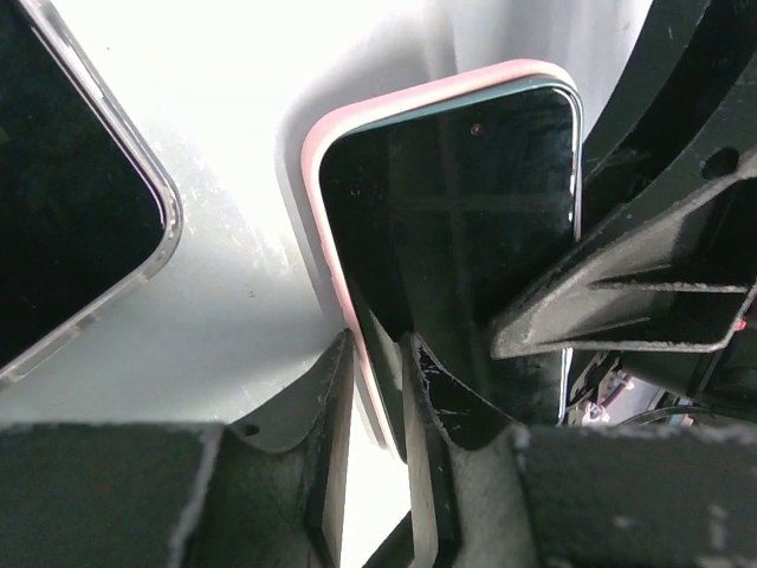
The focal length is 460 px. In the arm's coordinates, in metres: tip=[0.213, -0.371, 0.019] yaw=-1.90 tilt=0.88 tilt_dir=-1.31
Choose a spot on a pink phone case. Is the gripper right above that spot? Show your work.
Pink phone case: at (345, 118)
Where the gripper would land: (376, 342)
Error right in the picture ≈ -0.011 m
Error up in the picture ≈ 0.069 m
Picture right, in the arm's axes = (cos(yaw), sin(yaw)) = (cos(-1.90), sin(-1.90)) = (-0.323, -0.946)
Picture up, in the arm's axes = (-sin(yaw), cos(yaw)) = (0.946, -0.323)
Move = error right * picture right + error up * picture up = -0.011 * (-0.323, -0.946) + 0.069 * (0.946, -0.323) = (0.069, -0.012) m
Target = tip + move = (0.213, -0.371) + (0.069, -0.012) = (0.282, -0.383) m
Distance to move = sqrt(0.069^2 + (-0.012)^2) = 0.070 m
Lined up (within 0.02 m)? 0.070 >= 0.02, so no
